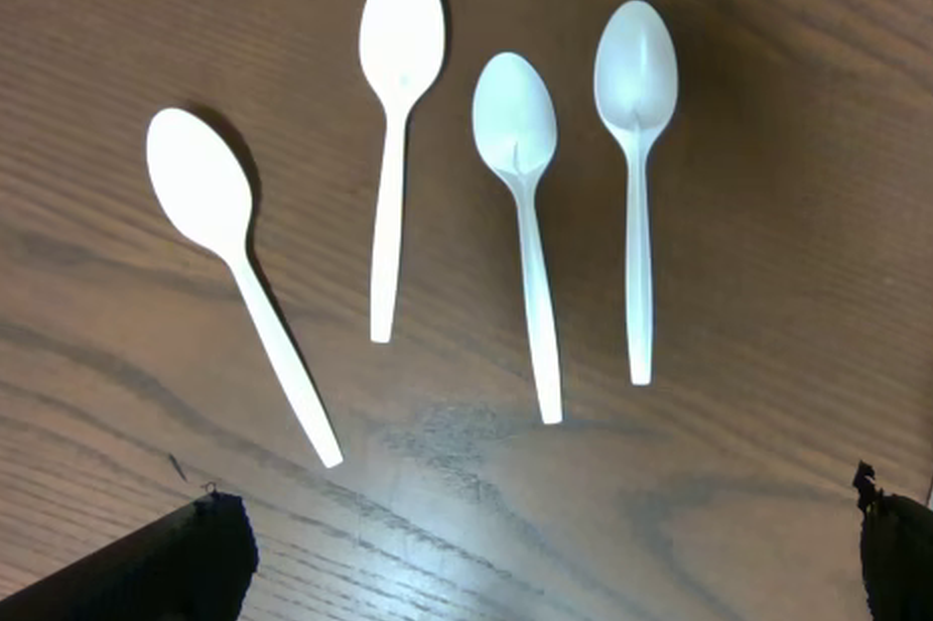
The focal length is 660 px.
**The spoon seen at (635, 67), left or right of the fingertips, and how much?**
That's 3.8 centimeters to the right.

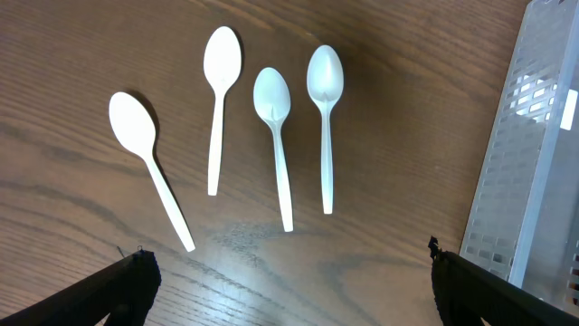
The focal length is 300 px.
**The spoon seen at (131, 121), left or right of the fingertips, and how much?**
That's 15.7 centimeters to the left.

